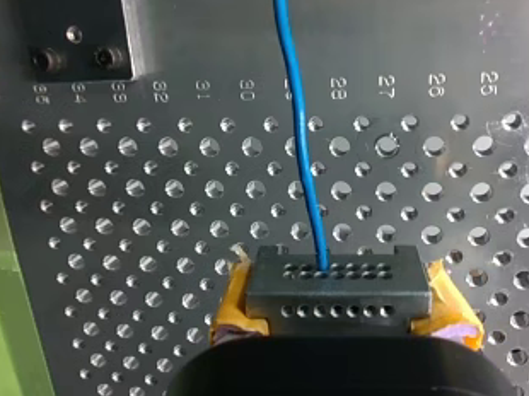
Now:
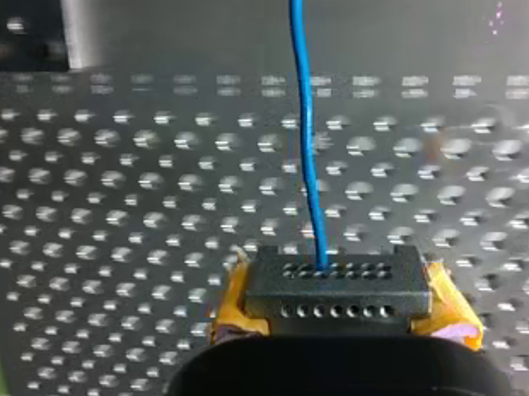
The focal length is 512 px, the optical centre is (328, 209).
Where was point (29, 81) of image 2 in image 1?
[83, 91]
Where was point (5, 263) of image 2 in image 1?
[57, 277]
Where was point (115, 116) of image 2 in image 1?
[179, 124]
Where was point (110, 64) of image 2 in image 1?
[171, 71]
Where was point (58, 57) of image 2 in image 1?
[121, 64]
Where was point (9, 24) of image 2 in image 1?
[68, 34]
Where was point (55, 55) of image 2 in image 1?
[118, 62]
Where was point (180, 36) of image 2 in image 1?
[243, 41]
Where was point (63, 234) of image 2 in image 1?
[119, 246]
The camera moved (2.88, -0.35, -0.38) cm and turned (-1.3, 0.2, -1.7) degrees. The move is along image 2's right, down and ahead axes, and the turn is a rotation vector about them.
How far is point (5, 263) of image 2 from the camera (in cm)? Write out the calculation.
Same point in image 1: (57, 277)
Lens distortion: small
Corrected for the turn = (57, 277) rotated by (1.3, -0.2, 1.7) degrees = (54, 257)
Disparity in x = 54 - 5 = 49 px
Pixels from centre = 54 - 328 = -274 px
Depth = (focal length * move right - pixels from centre * move ahead) / disparity = (512 * 2.88 - (-274) * (-0.38)) / 49 = (1474.56 - 104.12) / 49 = 1370.44 / 49 = 28.0 cm
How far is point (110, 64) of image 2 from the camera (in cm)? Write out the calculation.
Same point in image 1: (171, 71)
Lens distortion: small
Corrected for the turn = (171, 71) rotated by (1.3, -0.2, 1.7) degrees = (172, 54)
Disparity in x = 172 - 110 = 62 px
Pixels from centre = 172 - 328 = -156 px
Depth = (focal length * move right - pixels from centre * move ahead) / disparity = (512 * 2.88 - (-156) * (-0.38)) / 62 = (1474.56 - 59.28) / 62 = 1415.28 / 62 = 22.8 cm
